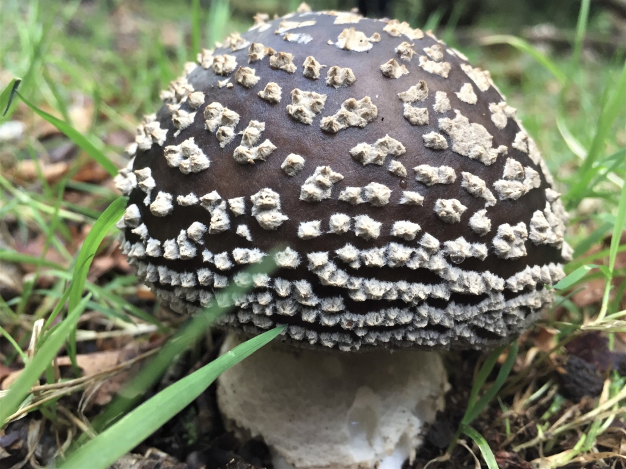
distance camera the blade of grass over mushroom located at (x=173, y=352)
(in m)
Approx. 0.114 m
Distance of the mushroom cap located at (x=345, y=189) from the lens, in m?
Approx. 0.122 m
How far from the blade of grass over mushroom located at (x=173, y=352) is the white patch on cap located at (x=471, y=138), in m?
Approx. 0.064 m
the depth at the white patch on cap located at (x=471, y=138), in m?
Approx. 0.130 m
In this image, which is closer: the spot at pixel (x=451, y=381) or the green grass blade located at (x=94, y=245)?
The green grass blade located at (x=94, y=245)
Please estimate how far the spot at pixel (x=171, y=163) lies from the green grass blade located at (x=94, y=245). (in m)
Approx. 0.021 m
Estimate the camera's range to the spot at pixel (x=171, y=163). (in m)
Approx. 0.131 m
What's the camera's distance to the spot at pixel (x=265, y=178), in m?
Approx. 0.124 m
